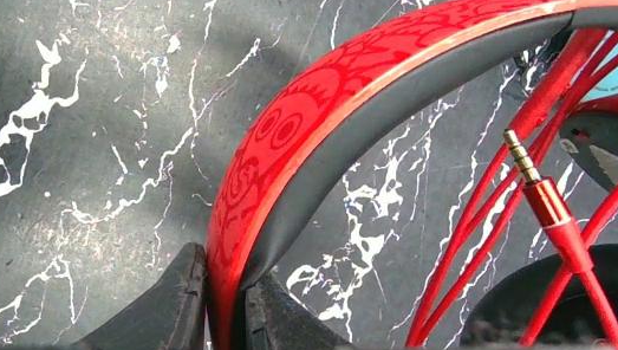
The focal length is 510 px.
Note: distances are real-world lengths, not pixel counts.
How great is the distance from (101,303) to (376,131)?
21.9cm

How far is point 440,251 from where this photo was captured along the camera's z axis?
1.241 ft

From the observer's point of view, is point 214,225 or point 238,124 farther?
point 238,124

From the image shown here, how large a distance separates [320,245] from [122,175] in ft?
0.439

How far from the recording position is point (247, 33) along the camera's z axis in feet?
0.921

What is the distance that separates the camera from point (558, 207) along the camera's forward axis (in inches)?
5.22

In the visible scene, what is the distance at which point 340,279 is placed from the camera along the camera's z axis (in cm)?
34.3

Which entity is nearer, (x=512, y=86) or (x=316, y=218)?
(x=316, y=218)

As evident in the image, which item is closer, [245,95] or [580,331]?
[580,331]

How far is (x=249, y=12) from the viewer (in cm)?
27.9

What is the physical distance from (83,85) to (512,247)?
32.9cm

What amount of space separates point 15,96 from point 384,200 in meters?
0.229

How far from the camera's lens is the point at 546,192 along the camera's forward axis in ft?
0.437

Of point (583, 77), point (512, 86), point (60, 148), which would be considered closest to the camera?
point (583, 77)

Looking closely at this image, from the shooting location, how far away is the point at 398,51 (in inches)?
4.36

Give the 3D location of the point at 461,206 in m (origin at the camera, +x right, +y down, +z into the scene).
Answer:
(0.105, 0.023, 0.379)

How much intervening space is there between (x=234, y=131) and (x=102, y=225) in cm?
9.0

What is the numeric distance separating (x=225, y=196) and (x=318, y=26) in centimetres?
19.9

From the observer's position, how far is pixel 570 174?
42.3 cm

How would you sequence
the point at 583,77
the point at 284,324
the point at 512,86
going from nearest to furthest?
the point at 284,324
the point at 583,77
the point at 512,86

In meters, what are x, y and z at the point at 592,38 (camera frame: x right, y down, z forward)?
(0.073, -0.035, 0.147)

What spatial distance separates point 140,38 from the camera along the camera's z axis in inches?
10.00

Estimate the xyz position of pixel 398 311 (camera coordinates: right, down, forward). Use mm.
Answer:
(63, 97, 373)
